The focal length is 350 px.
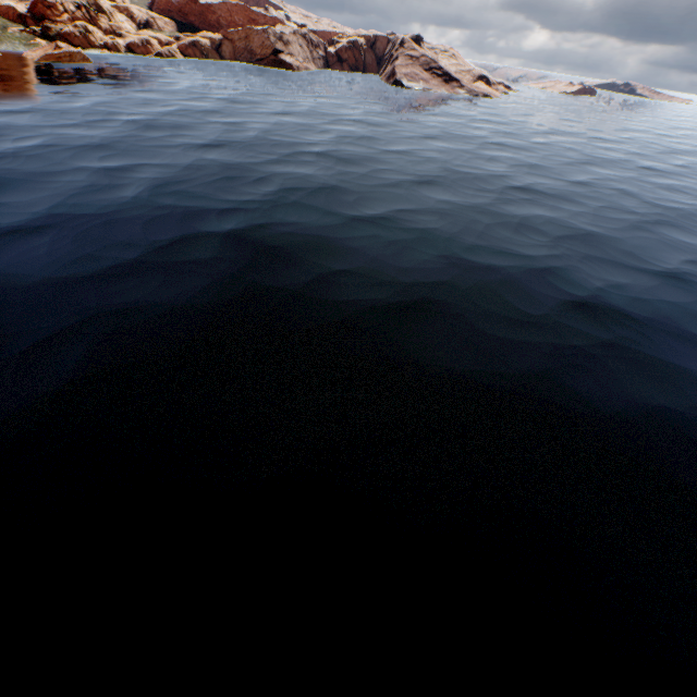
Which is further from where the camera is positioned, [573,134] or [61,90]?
[573,134]

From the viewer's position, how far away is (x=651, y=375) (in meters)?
14.6

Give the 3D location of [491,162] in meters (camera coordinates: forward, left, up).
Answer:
(39.47, -16.22, 21.03)

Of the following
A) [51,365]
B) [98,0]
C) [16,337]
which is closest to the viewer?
[51,365]

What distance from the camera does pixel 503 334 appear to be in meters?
15.6

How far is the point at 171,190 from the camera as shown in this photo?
77.8ft

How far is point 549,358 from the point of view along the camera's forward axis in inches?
578

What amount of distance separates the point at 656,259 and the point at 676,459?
1864 centimetres

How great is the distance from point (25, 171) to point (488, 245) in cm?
3123

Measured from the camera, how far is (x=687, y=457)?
1158 centimetres

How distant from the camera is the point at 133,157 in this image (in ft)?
91.5

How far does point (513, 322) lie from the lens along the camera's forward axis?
16.4 metres

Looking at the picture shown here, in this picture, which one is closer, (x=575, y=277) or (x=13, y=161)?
(x=575, y=277)

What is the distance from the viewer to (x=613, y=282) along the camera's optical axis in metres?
20.5

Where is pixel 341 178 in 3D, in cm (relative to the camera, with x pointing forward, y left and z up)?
(2959, 60, 1447)

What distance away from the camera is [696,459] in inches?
456

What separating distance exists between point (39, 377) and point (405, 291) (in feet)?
48.2

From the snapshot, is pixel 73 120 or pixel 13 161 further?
pixel 73 120

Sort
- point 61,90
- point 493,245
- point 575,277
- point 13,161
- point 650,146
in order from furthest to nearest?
1. point 650,146
2. point 61,90
3. point 13,161
4. point 493,245
5. point 575,277

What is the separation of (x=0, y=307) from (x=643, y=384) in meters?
25.5

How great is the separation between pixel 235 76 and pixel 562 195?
69.9m

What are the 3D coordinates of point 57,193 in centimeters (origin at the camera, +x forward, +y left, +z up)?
(2147, 1795, 956)

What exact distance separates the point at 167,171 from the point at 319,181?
1150 centimetres
